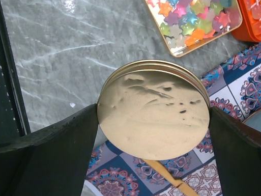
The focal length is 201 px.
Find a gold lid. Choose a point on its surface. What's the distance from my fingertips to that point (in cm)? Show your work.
Where the fingertips would meet: pixel (153, 110), depth ~ 14.9 cm
Gold lid: pixel (153, 109), depth ~ 13.4 cm
Forward = object depth - fingertip depth = 13.4 - 14.9 = -1.5 cm
Right of the fingertips ~ 0.1 cm
Down from the fingertips ~ -0.2 cm
Distance = sqrt(forward**2 + right**2 + down**2) = sqrt((-1.5)**2 + 0.1**2 + (-0.2)**2) = 1.5 cm
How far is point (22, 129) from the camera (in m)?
0.325
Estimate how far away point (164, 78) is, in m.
0.124
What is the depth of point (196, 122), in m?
0.137
